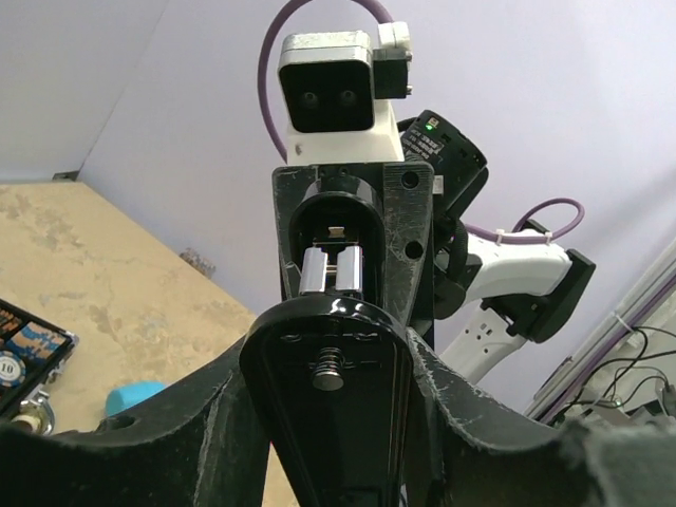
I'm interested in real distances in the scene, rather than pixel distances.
how far point (258, 470) from point (271, 473) 55.7 cm
Please report the distance between the lens and point (415, 354). 10.8 cm
In terms of distance to the camera, which is greater: point (271, 473) or point (258, 470)? point (271, 473)
Could you estimate how far point (620, 247) is from the camera? 79.0 cm
How far from the camera would you say point (387, 226) is? 19.7 cm
Is distance camera to point (603, 161) smaller than 42 cm? (yes/no) no
Along the viewing direction, how far away is point (311, 316)? 10.0 cm
